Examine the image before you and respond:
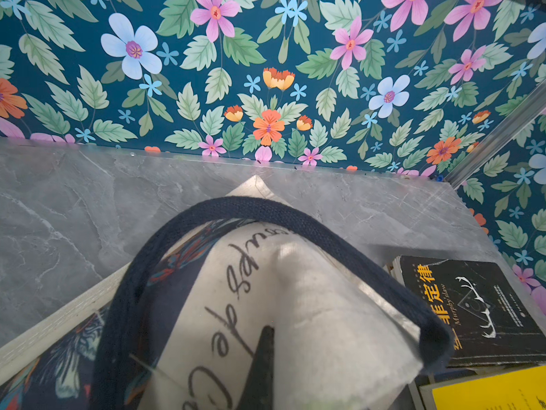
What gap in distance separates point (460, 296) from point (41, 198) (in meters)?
0.718

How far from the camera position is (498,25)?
410 millimetres

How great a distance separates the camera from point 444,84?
0.481 meters

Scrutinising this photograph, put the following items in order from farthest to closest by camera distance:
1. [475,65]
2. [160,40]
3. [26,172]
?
[475,65]
[26,172]
[160,40]

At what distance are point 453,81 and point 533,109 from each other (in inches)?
9.28

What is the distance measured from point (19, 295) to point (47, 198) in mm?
158

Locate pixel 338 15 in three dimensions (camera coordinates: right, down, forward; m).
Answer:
(0.111, -0.299, 0.384)

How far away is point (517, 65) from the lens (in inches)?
18.27

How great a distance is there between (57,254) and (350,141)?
1.955 ft

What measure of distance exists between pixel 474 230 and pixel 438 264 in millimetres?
276

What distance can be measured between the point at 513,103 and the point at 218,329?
0.782 meters

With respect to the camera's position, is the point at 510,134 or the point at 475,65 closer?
the point at 475,65

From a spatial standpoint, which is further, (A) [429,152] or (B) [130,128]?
(A) [429,152]

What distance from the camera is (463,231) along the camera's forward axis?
55.3 cm

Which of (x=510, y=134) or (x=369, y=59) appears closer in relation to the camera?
(x=369, y=59)

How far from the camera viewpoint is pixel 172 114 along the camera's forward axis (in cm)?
47.7

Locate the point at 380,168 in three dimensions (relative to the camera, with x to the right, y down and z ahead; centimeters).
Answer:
(30.2, -9.5, 63.5)

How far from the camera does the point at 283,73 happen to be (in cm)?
43.9

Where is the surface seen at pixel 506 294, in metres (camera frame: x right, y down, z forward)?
(0.403, 0.144, 0.381)

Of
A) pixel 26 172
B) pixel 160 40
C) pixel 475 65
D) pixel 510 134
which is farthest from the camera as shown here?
pixel 510 134

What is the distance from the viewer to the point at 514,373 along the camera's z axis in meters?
0.309

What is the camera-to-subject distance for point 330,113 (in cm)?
50.8

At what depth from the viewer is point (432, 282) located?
37.7 cm
